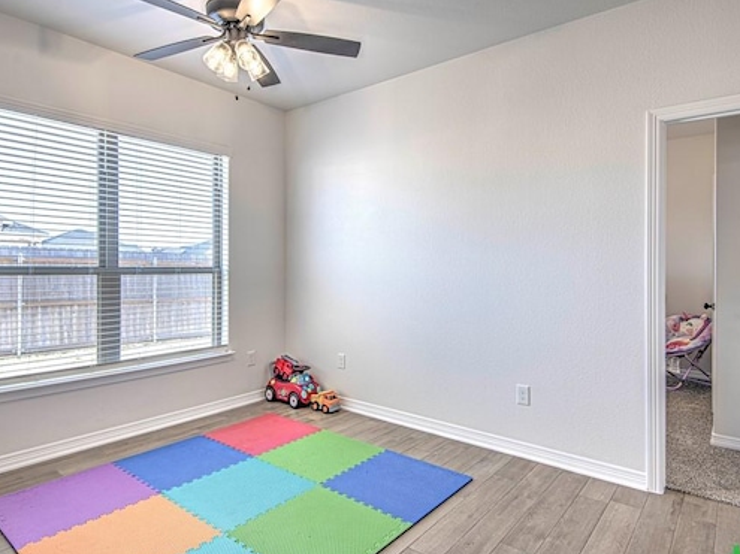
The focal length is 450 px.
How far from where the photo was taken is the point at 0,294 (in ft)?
9.15

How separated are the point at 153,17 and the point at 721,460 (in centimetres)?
448

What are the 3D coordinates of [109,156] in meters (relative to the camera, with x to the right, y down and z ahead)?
(-1.87, -0.87, 3.26)

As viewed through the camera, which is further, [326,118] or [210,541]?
[326,118]

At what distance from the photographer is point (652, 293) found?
2504 millimetres

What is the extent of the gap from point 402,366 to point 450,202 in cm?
135

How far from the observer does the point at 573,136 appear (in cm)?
277

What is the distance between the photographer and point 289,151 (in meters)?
4.43

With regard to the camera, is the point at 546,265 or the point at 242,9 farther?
the point at 546,265

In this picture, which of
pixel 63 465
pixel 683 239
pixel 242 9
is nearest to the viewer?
pixel 242 9

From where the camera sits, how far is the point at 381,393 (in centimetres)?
379

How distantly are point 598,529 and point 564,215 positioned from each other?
5.67 feet

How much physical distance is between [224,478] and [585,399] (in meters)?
2.22

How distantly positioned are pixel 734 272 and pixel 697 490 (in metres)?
1.46

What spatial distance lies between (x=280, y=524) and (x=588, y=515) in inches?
60.6

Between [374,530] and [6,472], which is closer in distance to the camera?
[374,530]

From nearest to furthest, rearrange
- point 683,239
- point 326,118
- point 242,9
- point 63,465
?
1. point 242,9
2. point 63,465
3. point 326,118
4. point 683,239

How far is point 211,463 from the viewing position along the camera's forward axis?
9.51 feet

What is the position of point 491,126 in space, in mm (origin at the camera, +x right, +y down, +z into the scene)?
(844, -1051, 3110)

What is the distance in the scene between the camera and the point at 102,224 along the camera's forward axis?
3.24 m

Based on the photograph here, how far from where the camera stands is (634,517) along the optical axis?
7.43ft

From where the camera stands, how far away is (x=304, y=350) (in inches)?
172

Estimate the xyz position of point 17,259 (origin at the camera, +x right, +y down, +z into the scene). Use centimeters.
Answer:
(-219, -11, 285)
